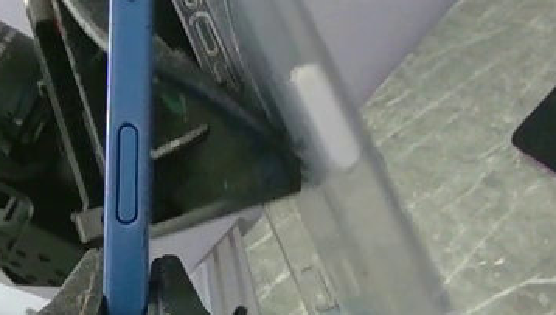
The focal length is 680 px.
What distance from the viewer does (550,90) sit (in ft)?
1.767

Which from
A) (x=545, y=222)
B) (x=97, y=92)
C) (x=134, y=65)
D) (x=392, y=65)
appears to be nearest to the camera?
(x=134, y=65)

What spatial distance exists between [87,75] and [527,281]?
13.10 inches

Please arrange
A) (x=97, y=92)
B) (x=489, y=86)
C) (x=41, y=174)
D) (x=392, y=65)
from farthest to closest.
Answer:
(x=392, y=65), (x=489, y=86), (x=41, y=174), (x=97, y=92)

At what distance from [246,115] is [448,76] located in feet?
1.679

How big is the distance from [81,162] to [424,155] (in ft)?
1.398

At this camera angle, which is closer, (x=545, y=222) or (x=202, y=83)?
(x=202, y=83)

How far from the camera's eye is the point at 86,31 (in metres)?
0.222

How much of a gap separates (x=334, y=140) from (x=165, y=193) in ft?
0.254

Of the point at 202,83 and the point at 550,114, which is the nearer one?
the point at 202,83

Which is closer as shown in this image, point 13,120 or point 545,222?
point 13,120

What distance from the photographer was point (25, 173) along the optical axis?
315 mm

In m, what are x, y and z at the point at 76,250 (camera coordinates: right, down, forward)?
(-0.102, 0.047, 0.328)

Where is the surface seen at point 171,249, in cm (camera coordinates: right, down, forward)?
(-13.5, 11.5, 83.4)

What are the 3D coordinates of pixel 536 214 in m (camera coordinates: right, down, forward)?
(0.168, 0.039, 0.478)

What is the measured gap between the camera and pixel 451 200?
553mm

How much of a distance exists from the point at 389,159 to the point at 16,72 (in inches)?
16.70

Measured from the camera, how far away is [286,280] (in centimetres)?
67.2

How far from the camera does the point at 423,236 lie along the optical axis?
551mm

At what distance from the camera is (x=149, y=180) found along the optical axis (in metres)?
0.115

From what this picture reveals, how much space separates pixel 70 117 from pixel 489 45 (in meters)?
0.480

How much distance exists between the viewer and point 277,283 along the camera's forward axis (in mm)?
683

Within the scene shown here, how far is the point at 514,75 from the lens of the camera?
583mm
